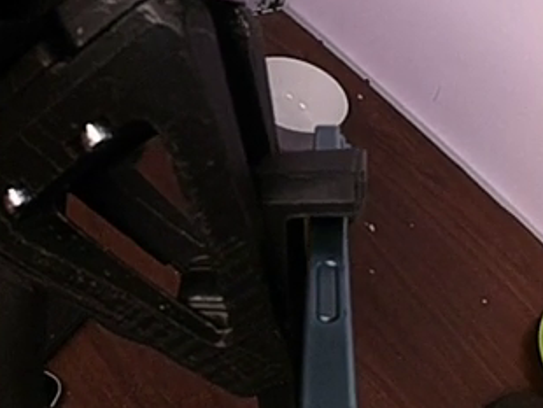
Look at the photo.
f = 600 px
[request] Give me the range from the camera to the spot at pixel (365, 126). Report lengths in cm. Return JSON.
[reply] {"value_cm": 70.7}
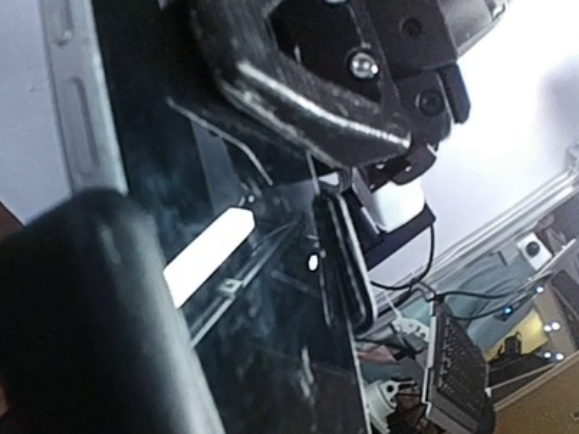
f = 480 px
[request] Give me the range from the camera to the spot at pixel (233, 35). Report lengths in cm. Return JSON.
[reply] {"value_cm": 6.5}
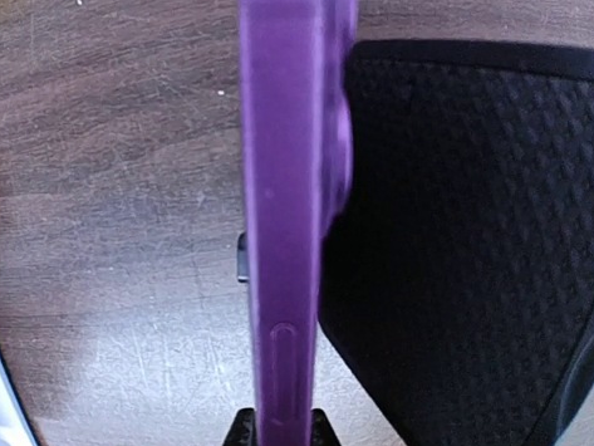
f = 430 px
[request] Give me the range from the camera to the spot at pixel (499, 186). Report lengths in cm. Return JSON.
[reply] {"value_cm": 4.9}
